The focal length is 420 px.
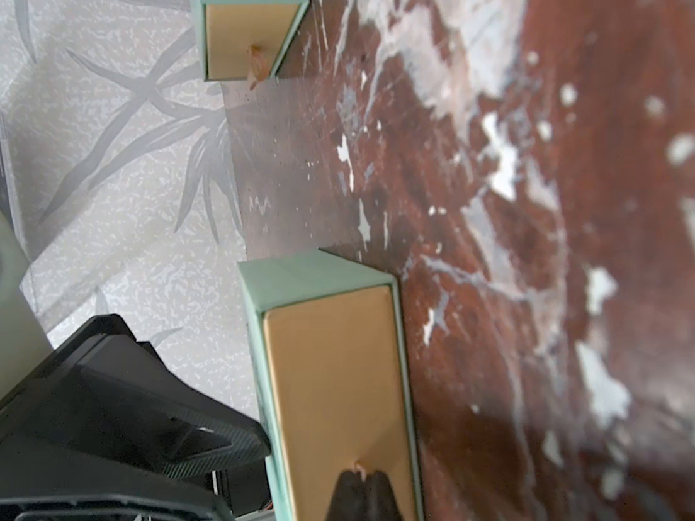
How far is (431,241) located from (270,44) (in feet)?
0.424

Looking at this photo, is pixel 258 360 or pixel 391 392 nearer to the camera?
pixel 391 392

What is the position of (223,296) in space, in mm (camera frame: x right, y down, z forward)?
(-223, 59, 773)

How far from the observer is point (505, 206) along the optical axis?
0.064 m

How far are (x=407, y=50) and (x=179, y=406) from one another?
14.0 cm

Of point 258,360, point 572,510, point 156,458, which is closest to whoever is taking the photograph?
point 572,510

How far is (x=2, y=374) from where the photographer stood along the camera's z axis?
16.7 centimetres

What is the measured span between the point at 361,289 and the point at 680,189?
0.072 metres

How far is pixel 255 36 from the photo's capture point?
0.543ft

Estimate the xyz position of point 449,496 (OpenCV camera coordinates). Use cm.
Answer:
(2.3, 5.0, 9.8)

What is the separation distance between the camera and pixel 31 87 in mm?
670

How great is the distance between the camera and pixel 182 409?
0.162 m

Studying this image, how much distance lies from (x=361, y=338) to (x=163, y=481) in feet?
0.284

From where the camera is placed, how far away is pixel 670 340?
4.3 centimetres

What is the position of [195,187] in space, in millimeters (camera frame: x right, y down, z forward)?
(-263, -118, 742)

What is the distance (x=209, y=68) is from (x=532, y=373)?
189mm

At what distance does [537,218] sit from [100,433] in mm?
189

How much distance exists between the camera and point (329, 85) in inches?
5.38

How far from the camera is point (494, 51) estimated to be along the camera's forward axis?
0.198ft

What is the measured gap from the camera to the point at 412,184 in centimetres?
9.2

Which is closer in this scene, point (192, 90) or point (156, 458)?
point (156, 458)

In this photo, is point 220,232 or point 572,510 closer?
point 572,510

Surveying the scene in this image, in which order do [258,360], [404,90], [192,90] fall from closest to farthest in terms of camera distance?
[404,90], [258,360], [192,90]
